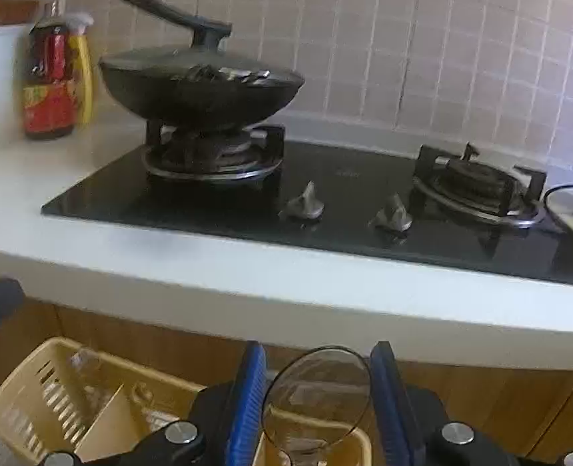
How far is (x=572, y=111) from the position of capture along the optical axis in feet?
2.44

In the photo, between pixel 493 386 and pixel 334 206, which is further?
pixel 334 206

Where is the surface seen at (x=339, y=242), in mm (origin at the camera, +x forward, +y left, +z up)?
(410, -53, -9)

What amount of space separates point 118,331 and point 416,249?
0.32 metres

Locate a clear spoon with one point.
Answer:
(316, 405)

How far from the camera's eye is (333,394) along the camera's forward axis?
122mm

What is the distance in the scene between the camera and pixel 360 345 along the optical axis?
13.18 inches

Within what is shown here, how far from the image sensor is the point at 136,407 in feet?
0.67

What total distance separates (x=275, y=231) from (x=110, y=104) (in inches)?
26.74

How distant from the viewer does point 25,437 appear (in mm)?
165

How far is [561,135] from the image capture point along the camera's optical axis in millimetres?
771

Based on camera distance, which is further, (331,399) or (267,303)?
(267,303)

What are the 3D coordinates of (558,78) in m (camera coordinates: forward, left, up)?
(0.720, -0.592, 0.357)

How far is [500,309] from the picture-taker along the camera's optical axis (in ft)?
1.09

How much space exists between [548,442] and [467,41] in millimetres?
750

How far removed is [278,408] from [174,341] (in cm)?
27.3

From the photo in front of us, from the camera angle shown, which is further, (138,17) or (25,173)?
(138,17)

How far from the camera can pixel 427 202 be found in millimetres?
544
